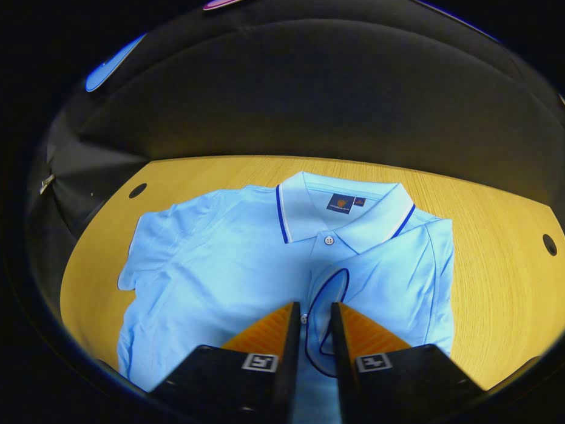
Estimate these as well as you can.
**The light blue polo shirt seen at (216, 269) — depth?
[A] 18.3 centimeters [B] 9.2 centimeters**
A

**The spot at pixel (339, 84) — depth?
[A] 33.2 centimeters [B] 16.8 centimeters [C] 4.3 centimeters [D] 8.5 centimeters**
B

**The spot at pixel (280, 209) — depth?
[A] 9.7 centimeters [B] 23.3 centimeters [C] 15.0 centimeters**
B

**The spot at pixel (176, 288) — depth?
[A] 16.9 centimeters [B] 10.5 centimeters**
A

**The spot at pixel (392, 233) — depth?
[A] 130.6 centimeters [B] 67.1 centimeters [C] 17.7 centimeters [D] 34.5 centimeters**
C

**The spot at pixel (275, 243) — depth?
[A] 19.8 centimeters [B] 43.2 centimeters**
A

